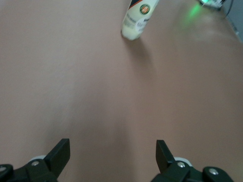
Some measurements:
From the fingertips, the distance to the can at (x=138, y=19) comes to 0.393 meters.
